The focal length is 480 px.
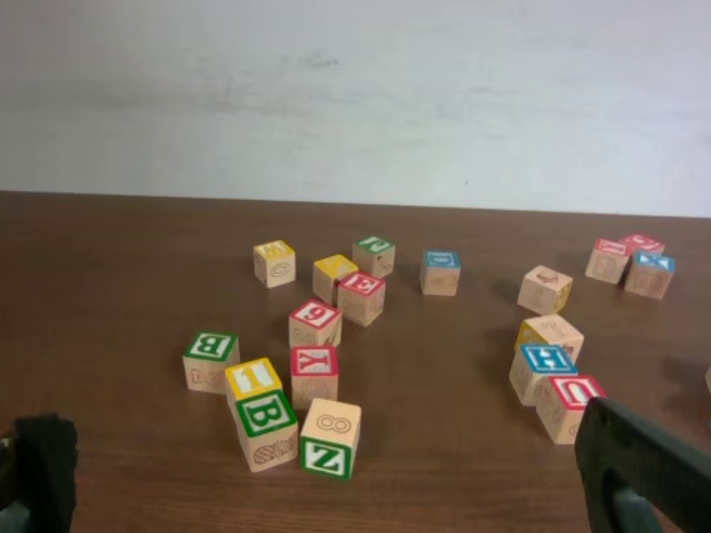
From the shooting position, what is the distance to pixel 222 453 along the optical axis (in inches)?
11.26

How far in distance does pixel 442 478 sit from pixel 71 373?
10.48 inches

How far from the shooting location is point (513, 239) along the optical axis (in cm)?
56.2

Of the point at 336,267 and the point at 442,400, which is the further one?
the point at 336,267

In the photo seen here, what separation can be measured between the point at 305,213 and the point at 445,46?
24.4 cm

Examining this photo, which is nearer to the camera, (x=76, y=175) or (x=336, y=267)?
(x=336, y=267)

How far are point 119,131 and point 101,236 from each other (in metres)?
0.147

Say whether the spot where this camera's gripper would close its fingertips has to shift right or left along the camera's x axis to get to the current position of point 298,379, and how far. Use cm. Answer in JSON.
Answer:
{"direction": "left", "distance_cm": 2.7}

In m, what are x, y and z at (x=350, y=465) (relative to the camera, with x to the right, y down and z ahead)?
(-0.004, 0.112, 0.271)

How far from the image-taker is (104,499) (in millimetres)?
253

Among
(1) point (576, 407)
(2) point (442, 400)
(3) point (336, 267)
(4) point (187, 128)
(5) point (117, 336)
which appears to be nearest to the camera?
(1) point (576, 407)

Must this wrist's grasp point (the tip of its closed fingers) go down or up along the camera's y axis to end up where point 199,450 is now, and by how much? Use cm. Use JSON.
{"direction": "down", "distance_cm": 7.9}

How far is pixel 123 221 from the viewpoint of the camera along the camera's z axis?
21.73 inches

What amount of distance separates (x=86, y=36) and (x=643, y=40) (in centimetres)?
61.1

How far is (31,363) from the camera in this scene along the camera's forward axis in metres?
0.339

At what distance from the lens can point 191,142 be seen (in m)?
0.585

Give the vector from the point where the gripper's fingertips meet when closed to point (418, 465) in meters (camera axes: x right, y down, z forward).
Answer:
(0.047, 0.085, 0.197)

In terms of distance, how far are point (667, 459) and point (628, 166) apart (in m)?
0.623

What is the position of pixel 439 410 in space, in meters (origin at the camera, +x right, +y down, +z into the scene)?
(0.055, 0.097, 0.330)

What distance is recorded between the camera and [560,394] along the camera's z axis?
1.012ft

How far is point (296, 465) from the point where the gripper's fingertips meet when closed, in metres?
0.208

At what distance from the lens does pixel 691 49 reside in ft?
1.774

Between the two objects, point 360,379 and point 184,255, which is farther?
point 184,255

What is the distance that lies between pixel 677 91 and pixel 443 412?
477 mm

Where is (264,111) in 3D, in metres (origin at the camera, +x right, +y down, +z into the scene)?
(-0.110, -0.185, 0.567)

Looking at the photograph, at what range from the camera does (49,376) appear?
0.329 meters

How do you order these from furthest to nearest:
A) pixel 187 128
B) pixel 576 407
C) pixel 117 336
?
pixel 187 128, pixel 117 336, pixel 576 407
